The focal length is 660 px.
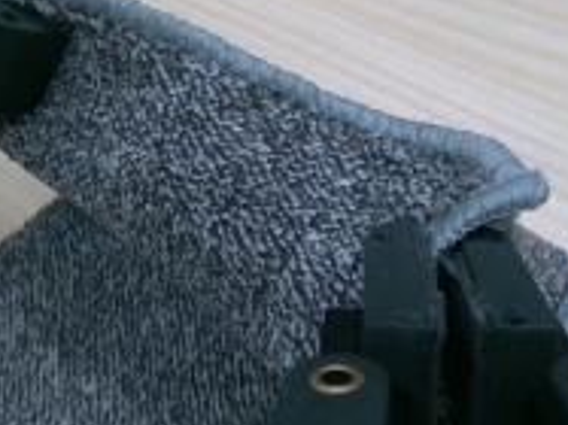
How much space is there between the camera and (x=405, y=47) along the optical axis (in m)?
0.24

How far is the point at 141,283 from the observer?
0.559 ft

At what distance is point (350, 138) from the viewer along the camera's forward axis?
0.10 metres

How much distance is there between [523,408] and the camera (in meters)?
0.07

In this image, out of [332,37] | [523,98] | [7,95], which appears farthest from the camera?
[332,37]

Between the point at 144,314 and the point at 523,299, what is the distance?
10.9 cm

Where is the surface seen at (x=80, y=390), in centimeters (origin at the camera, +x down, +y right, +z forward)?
(3.9, -4.4, 15.2)

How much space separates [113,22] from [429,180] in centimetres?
6.1

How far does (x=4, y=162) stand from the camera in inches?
8.85

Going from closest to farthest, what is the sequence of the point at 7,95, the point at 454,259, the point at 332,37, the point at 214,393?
1. the point at 454,259
2. the point at 7,95
3. the point at 214,393
4. the point at 332,37

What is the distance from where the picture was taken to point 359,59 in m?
0.24

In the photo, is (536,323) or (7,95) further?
(7,95)

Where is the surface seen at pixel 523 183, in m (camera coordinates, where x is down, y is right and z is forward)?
(-0.004, 0.034, 0.091)

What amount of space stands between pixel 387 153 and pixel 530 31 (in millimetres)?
171

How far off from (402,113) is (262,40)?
6.4 cm

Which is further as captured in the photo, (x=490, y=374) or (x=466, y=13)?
(x=466, y=13)

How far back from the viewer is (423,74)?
0.23 m

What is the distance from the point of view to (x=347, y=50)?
24.3 cm

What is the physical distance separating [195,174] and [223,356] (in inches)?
2.28

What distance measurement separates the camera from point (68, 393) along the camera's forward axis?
152 millimetres

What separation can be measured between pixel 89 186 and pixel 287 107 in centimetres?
3.8

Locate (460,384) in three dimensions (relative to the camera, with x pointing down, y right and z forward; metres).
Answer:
(0.021, 0.022, 0.079)

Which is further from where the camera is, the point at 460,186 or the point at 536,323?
the point at 460,186
